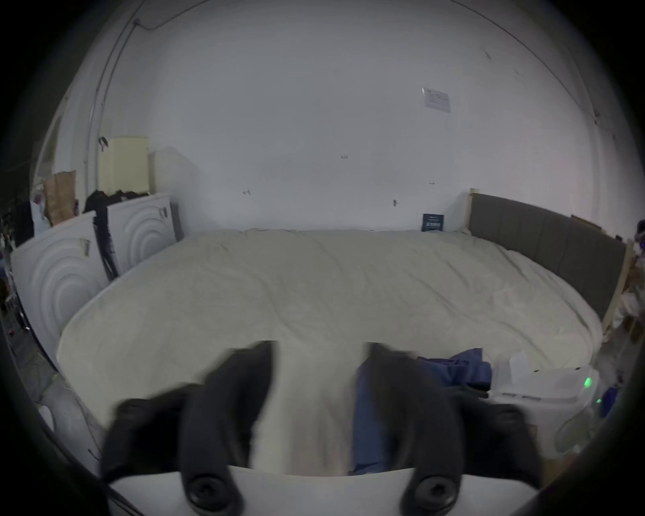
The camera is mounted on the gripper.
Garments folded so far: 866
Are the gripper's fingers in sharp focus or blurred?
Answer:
Blurred
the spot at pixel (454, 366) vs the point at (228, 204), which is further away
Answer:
point at (228, 204)
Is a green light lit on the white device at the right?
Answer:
Yes, it is.
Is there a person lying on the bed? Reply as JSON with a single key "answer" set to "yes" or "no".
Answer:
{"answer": "no"}
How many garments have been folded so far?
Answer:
866 garments
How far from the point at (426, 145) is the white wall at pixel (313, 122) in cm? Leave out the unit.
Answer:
76.0
